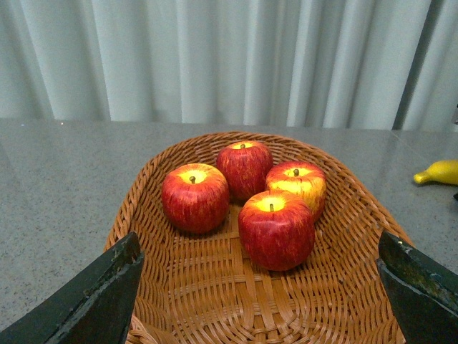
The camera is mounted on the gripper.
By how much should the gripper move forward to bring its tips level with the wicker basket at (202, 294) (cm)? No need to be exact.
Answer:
approximately 9 centimetres
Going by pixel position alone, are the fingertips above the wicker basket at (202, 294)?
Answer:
yes
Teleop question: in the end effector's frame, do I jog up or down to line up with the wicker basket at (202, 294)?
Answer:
down
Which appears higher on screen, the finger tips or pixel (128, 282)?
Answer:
the finger tips
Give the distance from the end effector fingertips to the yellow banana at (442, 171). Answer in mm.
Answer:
approximately 444 millimetres
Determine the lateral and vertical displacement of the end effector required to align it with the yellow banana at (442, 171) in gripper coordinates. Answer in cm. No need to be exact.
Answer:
31 centimetres right, 13 centimetres down
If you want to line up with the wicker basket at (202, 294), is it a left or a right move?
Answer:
left
